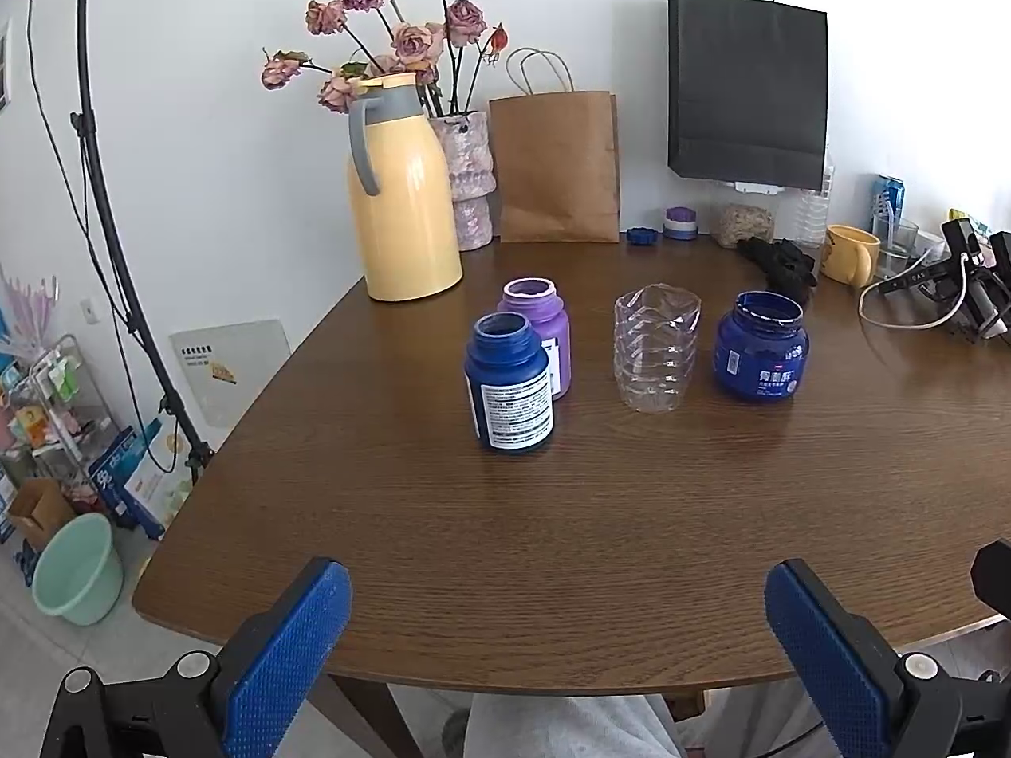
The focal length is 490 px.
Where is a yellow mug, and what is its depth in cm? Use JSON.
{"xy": [851, 253], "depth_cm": 61.0}
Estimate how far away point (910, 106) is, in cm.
61.3
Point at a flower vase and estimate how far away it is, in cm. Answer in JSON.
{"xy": [469, 175], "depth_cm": 70.8}
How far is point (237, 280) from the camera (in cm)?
93.8
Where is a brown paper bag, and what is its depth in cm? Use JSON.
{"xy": [558, 167], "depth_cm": 73.5}
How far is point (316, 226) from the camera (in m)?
0.87
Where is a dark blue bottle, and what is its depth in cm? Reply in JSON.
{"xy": [510, 384], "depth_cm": 34.0}
